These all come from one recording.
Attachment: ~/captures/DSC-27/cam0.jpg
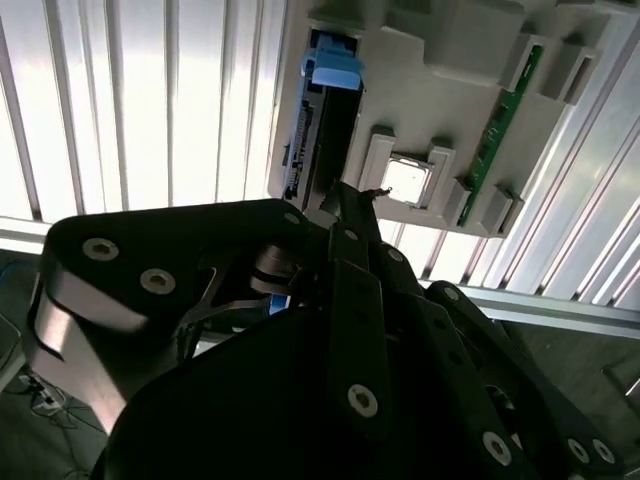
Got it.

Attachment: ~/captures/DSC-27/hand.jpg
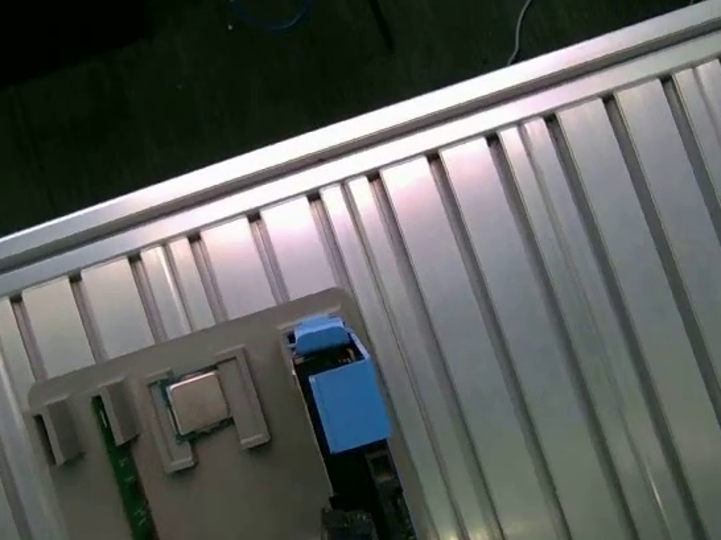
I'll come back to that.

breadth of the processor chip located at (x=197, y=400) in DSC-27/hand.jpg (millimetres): 31
